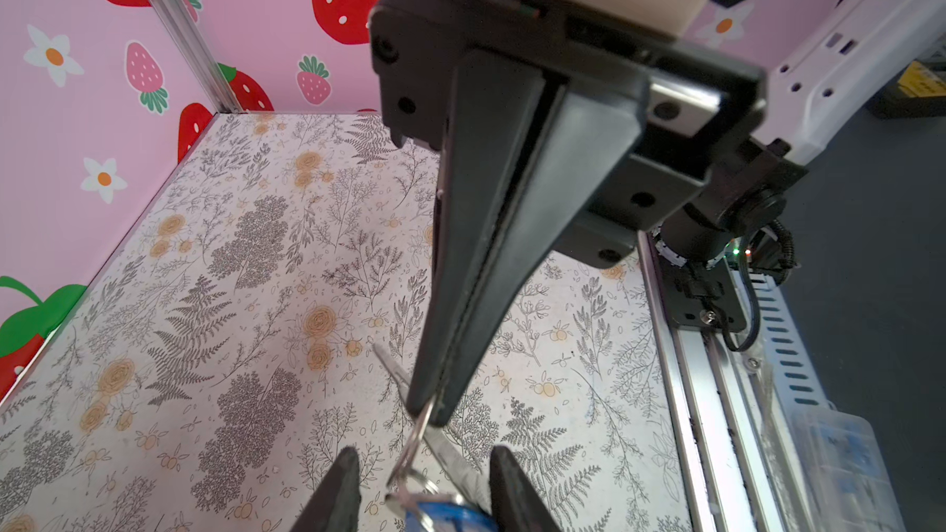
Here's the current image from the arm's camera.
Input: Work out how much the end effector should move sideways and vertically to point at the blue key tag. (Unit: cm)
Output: 1.0 cm right, 0.3 cm down.
